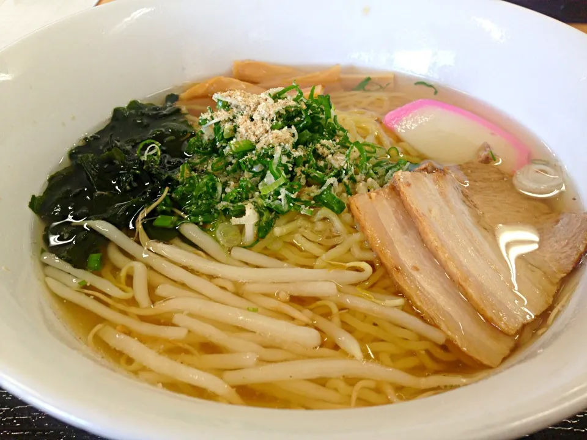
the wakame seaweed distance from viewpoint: 20 centimetres
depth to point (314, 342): 16 centimetres
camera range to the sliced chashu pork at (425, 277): 17 centimetres
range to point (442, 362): 16 centimetres
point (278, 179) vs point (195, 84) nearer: Point (278, 179)
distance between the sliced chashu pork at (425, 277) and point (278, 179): 5 centimetres
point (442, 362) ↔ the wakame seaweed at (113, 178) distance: 12 centimetres
